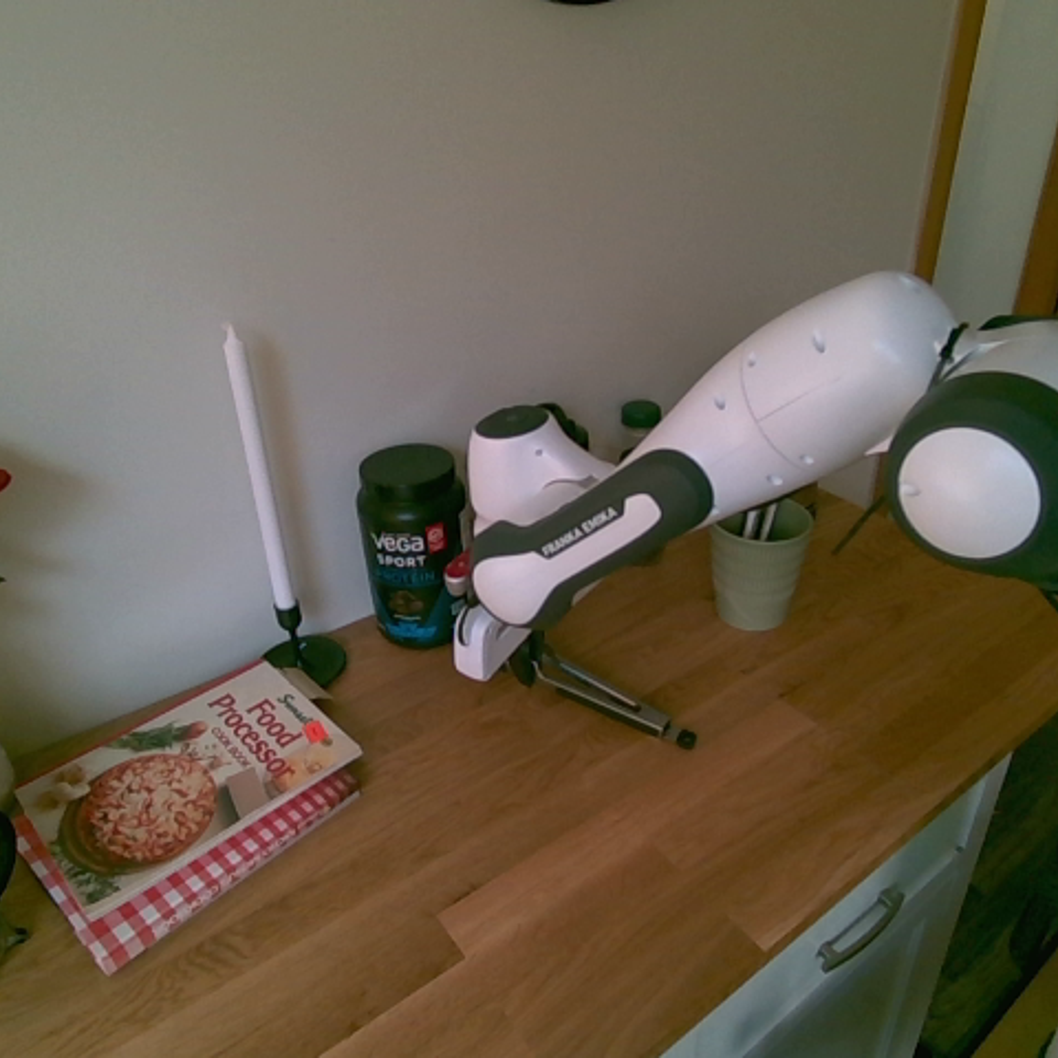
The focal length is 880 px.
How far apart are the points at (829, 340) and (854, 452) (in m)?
0.079
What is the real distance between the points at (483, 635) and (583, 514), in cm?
25.1
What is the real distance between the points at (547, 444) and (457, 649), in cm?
23.3
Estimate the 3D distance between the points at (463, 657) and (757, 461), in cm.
40.4
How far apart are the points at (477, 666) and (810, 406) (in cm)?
45.5
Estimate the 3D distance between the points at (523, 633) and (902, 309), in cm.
53.3
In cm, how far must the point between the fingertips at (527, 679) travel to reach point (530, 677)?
2.6
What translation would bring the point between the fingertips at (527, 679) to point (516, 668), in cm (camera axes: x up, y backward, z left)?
1.6, 2.1, 1.2
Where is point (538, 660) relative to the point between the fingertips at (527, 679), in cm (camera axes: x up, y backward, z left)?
2.6, 2.1, -1.3
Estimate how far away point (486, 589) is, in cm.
72.9
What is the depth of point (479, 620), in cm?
84.9
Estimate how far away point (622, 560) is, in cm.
65.0
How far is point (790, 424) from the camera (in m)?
0.553
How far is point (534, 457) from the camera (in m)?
0.779
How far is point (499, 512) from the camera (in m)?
0.813
